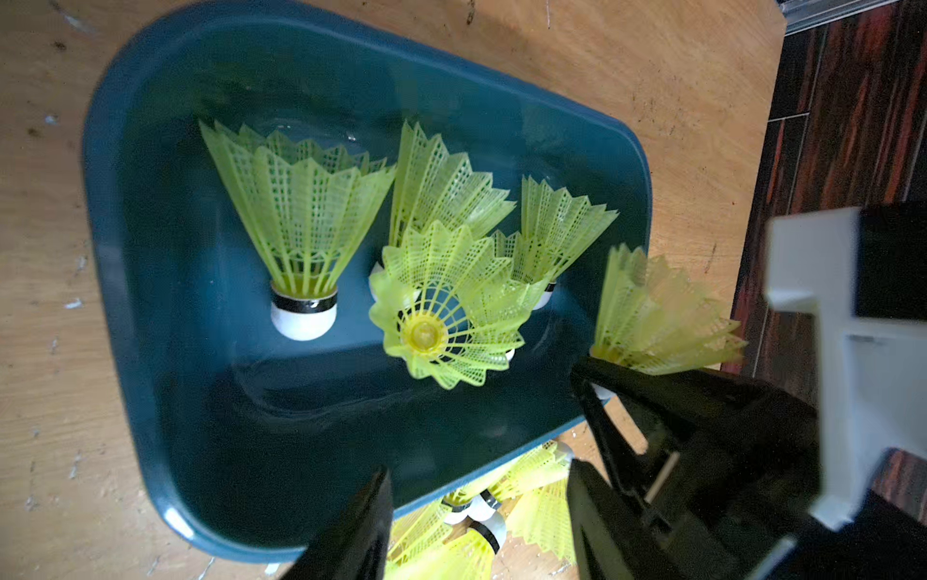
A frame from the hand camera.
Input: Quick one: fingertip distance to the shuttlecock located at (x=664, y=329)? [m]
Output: 0.122
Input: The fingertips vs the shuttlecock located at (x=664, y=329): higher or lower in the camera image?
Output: lower
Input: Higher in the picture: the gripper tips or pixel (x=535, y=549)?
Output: the gripper tips
